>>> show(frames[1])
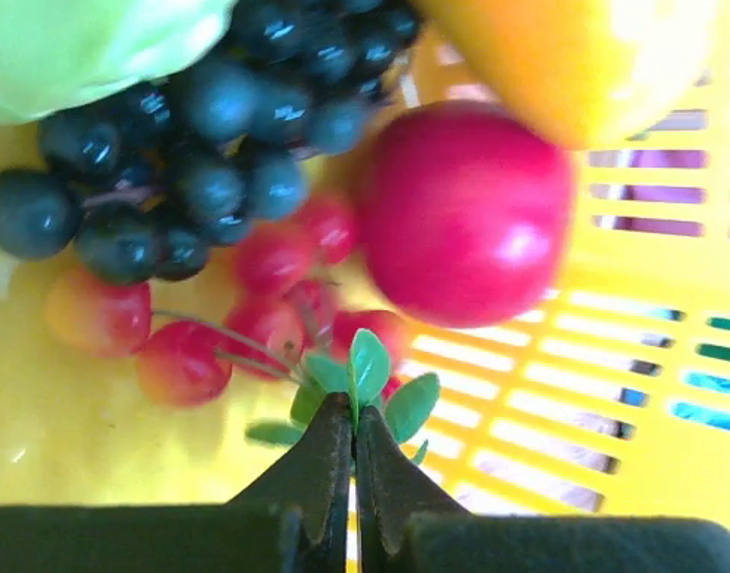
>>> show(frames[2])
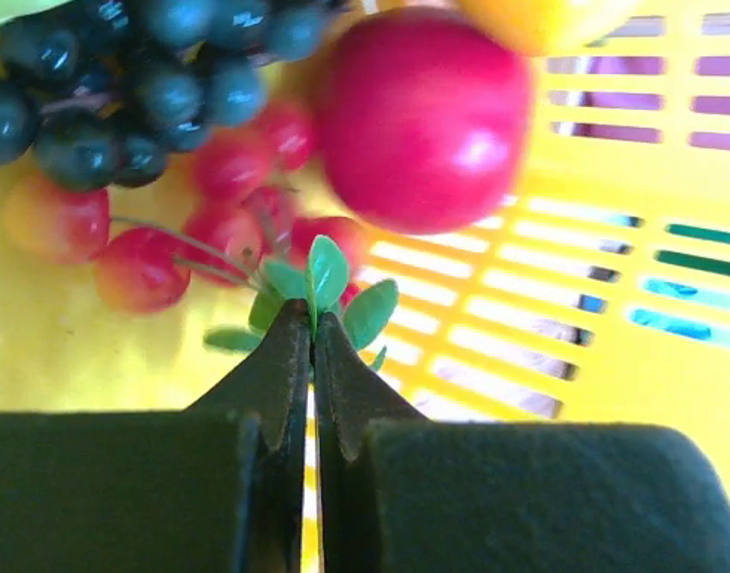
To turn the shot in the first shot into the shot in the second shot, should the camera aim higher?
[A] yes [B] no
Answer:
[B] no
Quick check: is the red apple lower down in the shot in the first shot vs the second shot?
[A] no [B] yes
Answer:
[B] yes
